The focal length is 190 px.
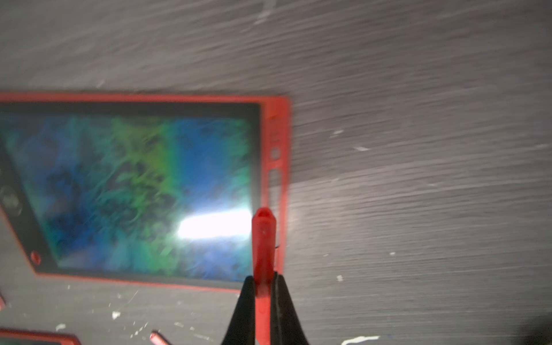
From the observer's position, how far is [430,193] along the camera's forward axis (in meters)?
0.12

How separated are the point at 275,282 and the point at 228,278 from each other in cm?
8.8

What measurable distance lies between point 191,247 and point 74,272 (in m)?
0.12

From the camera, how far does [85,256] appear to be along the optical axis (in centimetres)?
16.4

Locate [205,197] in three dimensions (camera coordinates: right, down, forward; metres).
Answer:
(-0.045, 0.016, 0.135)

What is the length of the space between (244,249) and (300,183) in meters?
0.07

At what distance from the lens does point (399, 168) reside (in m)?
0.12

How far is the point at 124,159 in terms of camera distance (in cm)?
13.1

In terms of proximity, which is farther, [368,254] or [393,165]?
[368,254]

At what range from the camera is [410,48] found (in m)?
0.10

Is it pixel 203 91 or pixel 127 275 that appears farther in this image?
pixel 127 275

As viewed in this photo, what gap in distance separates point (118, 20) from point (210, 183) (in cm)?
9.8

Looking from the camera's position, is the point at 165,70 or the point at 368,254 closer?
the point at 165,70

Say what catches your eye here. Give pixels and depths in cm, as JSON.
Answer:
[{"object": "red-framed writing tablet", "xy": [134, 191], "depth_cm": 13.9}, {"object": "red stylus", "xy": [262, 239], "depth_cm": 8.0}]

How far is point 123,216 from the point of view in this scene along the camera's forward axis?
147 millimetres

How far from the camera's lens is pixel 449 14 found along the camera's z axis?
0.09 meters

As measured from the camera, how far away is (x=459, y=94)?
10.3 centimetres

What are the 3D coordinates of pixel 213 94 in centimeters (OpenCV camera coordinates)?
(-3.4, -4.3, 11.5)
